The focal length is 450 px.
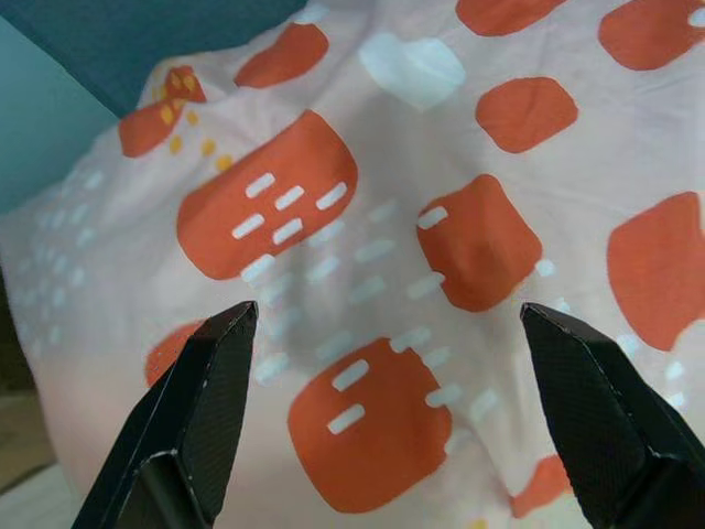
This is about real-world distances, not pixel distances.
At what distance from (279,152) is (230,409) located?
0.143 meters

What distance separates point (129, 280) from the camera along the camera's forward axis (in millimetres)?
234

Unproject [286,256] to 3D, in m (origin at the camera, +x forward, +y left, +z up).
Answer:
(0.196, 0.029, 0.002)

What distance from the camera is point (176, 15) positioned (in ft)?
0.981

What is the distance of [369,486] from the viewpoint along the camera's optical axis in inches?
6.34

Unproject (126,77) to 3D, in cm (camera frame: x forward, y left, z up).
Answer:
(32.1, 16.6, 13.3)

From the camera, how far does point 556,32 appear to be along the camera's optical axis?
0.629 ft

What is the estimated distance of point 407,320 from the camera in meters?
0.170

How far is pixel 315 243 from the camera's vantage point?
0.192m

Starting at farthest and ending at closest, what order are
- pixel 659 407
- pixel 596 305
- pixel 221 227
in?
1. pixel 221 227
2. pixel 596 305
3. pixel 659 407

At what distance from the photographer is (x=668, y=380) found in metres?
0.149

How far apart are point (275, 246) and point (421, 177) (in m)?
0.071

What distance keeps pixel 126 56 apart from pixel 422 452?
31.8 centimetres

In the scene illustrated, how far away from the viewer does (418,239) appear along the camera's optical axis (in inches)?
6.97

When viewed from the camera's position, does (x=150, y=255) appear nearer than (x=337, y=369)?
No

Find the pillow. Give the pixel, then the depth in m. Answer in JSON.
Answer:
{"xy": [364, 254], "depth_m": 0.182}

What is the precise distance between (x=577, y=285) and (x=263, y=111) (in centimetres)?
16.8
